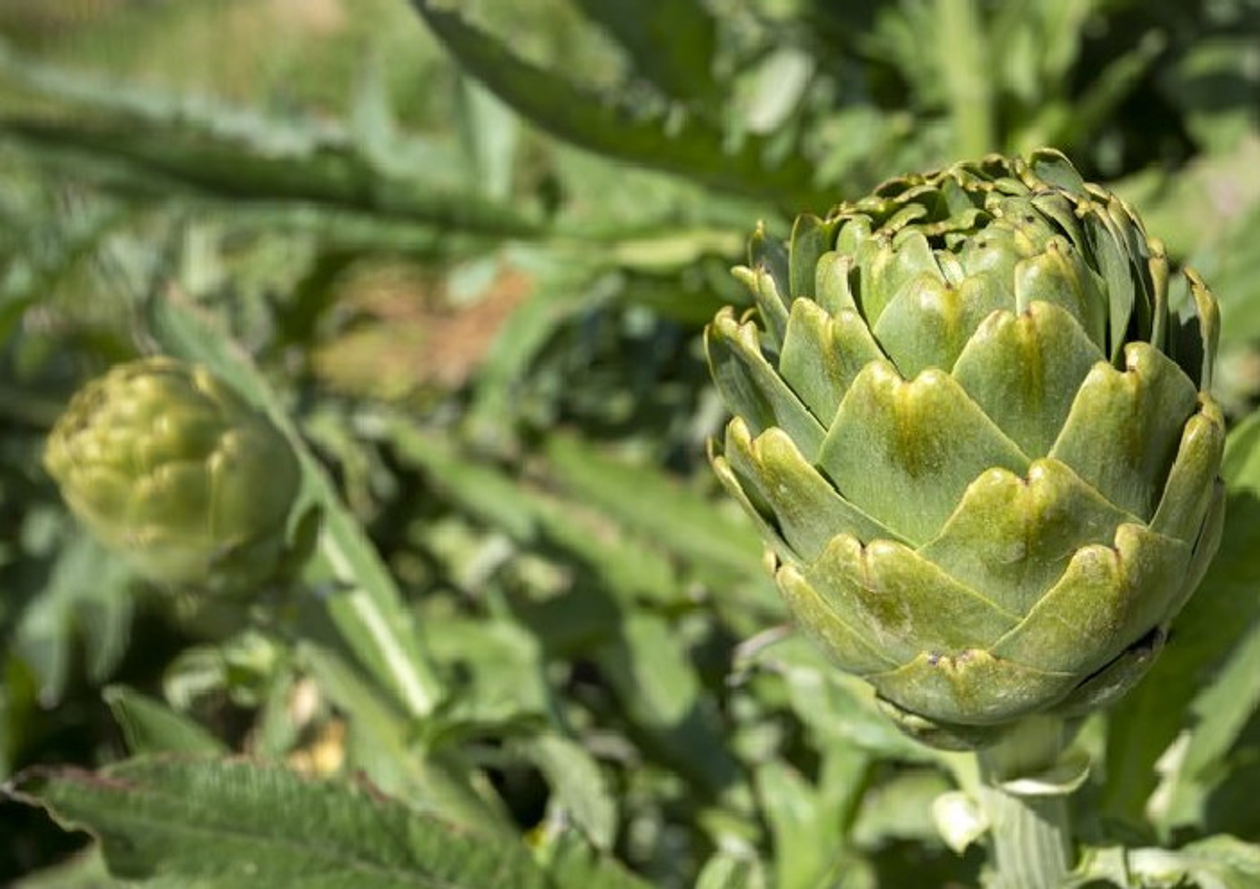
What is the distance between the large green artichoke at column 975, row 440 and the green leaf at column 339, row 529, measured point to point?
Taking depth into account, the large green artichoke at column 975, row 440 and the green leaf at column 339, row 529 are 26.5 centimetres apart.
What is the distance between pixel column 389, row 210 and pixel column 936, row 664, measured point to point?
Taking depth into account, pixel column 389, row 210 and pixel column 936, row 664 are 34.6 centimetres apart.
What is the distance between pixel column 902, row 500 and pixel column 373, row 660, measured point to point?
Taking depth into account, pixel column 902, row 500 and pixel column 373, row 660 are 24.0 centimetres apart.
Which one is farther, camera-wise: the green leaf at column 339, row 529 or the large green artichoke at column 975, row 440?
Of the pair the green leaf at column 339, row 529 and the large green artichoke at column 975, row 440, the one farther out is the green leaf.
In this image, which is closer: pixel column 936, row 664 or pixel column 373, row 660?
Depth-wise, of pixel column 936, row 664 and pixel column 373, row 660, the nearer is pixel column 936, row 664.
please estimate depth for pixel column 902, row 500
Relative to the camera, pixel column 902, row 500 sits at a depth of 48.9 centimetres.
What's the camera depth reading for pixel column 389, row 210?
The camera sees pixel column 389, row 210 at a depth of 78.9 centimetres.
